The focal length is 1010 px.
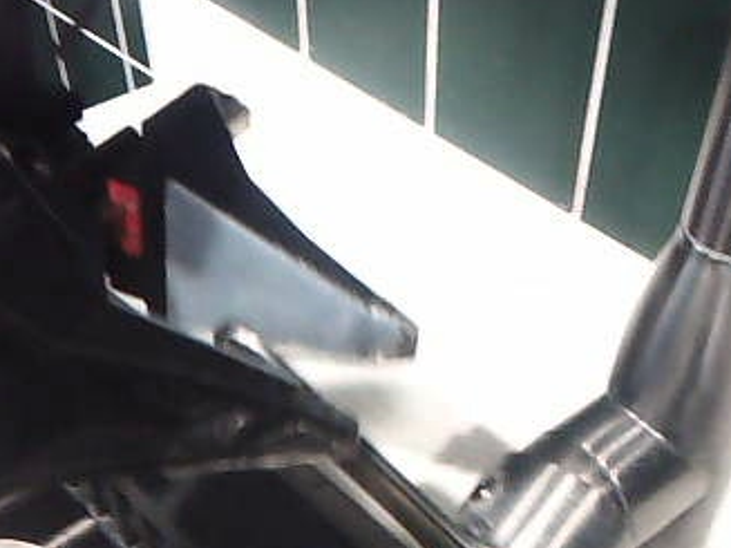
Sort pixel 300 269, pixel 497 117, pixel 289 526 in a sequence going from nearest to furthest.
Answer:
pixel 300 269
pixel 289 526
pixel 497 117

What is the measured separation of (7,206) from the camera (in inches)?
9.04

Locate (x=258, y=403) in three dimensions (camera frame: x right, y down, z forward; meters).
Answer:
(-0.022, 0.027, 0.211)

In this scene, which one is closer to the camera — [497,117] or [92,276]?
[92,276]

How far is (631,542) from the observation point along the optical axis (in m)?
0.25

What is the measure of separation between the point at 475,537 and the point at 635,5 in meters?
0.17

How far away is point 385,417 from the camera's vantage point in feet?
1.25

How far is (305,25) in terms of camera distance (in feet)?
1.44

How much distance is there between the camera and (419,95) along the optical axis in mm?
400

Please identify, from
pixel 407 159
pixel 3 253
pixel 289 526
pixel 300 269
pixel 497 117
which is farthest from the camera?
pixel 407 159

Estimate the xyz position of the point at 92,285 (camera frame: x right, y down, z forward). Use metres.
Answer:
(-0.058, 0.003, 0.227)

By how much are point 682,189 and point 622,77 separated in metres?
0.04

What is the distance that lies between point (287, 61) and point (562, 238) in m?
0.16

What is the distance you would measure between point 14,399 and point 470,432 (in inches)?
7.40

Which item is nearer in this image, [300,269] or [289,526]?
[300,269]

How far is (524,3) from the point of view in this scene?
1.105 feet

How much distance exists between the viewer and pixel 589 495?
9.46 inches

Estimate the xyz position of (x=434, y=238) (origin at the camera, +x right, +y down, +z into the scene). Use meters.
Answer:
(0.028, -0.015, 0.412)

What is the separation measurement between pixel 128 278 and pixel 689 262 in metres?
0.14

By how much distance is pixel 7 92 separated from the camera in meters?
0.25

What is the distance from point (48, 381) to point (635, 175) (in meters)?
0.20

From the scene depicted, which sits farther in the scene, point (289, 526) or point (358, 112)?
point (358, 112)

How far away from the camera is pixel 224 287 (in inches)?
10.06
